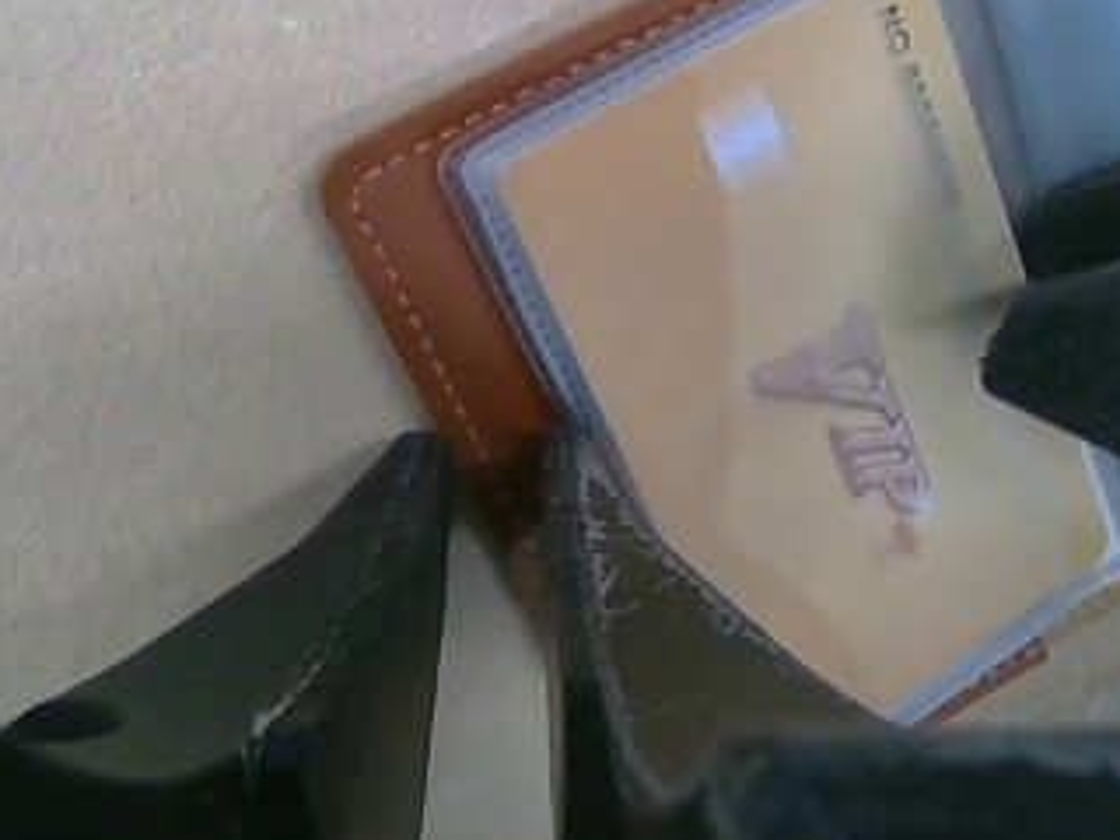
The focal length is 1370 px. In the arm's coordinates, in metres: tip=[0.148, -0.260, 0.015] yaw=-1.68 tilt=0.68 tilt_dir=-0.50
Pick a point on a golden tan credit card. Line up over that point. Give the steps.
Golden tan credit card: pixel (747, 243)
Where the gripper would land: (484, 447)
Error right in the picture ≈ 0.029 m
Error up in the picture ≈ 0.022 m
Picture right, in the arm's axes = (cos(yaw), sin(yaw)) = (cos(-1.68), sin(-1.68)) = (-0.109, -0.994)
Picture up, in the arm's axes = (-sin(yaw), cos(yaw)) = (0.994, -0.109)
Move = error right · picture right + error up · picture up = 0.029 · (-0.109, -0.994) + 0.022 · (0.994, -0.109) = (0.019, -0.031) m
New position = tip + move = (0.148, -0.260) + (0.019, -0.031) = (0.167, -0.291) m
Length of the move = √(0.019² + (-0.031)²) = 0.036 m
Lined up before the move (within 0.02 m)? 0.036 ≥ 0.02, so no
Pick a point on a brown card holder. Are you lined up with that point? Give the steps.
Brown card holder: pixel (397, 225)
Where the gripper would land: (484, 447)
Error right in the picture ≈ -0.009 m
Error up in the picture ≈ 0.025 m
Picture right, in the arm's axes = (cos(yaw), sin(yaw)) = (cos(-1.68), sin(-1.68)) = (-0.109, -0.994)
Picture up, in the arm's axes = (-sin(yaw), cos(yaw)) = (0.994, -0.109)
Move = error right · picture right + error up · picture up = -0.009 · (-0.109, -0.994) + 0.025 · (0.994, -0.109) = (0.026, 0.006) m
New position = tip + move = (0.148, -0.260) + (0.026, 0.006) = (0.174, -0.254) m
Length of the move = √(0.026² + 0.006²) = 0.027 m
Lined up (within 0.02 m)? 0.027 ≥ 0.02, so no
